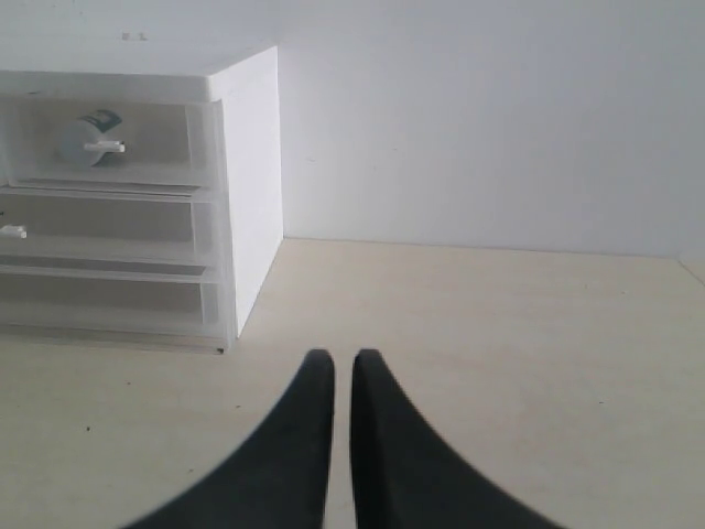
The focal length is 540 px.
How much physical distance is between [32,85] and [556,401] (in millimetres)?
459

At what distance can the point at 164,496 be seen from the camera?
0.343 metres

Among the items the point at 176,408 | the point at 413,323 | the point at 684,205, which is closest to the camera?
the point at 176,408

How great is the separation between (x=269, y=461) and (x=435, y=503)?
2.3 cm

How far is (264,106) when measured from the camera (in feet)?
1.884

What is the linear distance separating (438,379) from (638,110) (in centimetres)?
40.3

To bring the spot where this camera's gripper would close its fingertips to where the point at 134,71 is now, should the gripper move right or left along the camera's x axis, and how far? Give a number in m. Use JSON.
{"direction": "left", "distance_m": 0.156}

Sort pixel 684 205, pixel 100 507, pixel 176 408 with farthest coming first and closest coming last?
pixel 684 205 → pixel 176 408 → pixel 100 507

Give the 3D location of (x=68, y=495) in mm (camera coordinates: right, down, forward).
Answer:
(-177, 159, 343)

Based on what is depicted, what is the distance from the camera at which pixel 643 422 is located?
1.358ft

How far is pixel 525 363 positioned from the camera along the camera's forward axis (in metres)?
0.483

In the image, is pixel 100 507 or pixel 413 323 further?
pixel 413 323

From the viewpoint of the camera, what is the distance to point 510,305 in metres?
0.579

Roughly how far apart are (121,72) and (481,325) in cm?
38.7

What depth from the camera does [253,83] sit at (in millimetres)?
517

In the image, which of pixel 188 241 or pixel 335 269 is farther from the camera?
pixel 335 269

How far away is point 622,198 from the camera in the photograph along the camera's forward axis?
0.671 metres

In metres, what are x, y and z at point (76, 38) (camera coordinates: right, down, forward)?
(-0.313, -0.232, 0.625)

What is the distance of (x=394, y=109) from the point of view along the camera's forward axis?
642mm

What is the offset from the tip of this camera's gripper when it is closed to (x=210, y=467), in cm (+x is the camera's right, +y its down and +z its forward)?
(-9.3, 12.0, 24.6)

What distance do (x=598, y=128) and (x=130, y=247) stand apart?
0.524 meters

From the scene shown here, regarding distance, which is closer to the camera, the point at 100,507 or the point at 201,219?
the point at 100,507

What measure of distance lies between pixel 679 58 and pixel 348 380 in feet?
1.641

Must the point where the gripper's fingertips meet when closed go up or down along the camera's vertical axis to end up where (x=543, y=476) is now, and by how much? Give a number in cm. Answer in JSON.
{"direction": "down", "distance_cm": 12.4}

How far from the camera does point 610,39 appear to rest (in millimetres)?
594

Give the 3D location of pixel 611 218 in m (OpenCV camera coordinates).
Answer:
(0.326, -0.028, 0.684)

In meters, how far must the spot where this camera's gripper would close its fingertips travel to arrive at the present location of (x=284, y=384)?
0.345
